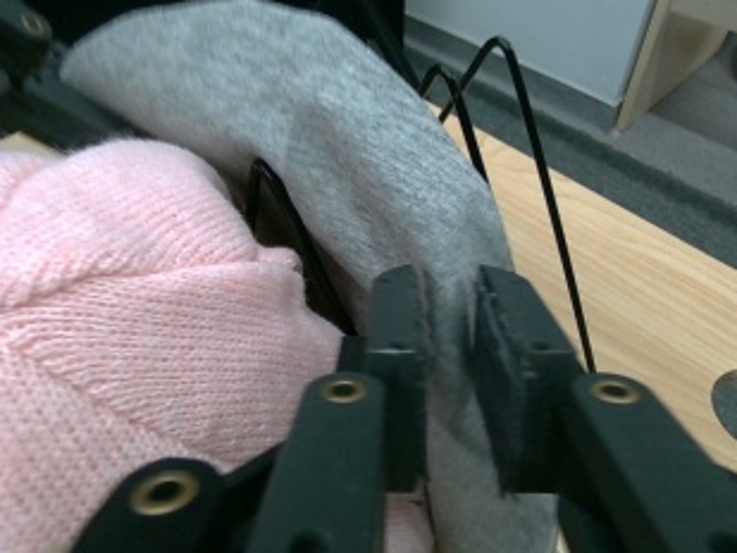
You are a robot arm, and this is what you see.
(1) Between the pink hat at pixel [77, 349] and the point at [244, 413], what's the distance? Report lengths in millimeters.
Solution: approx. 38 millimeters
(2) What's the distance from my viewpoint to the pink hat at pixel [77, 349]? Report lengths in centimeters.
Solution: approx. 11.3 centimeters
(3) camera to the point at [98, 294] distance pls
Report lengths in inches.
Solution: approx. 4.6 inches
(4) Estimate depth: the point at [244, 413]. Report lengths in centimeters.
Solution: approx. 11.2 centimeters
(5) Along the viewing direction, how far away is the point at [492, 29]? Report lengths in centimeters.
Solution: approx. 144.1 centimeters
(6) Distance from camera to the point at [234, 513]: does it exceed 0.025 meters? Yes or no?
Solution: yes
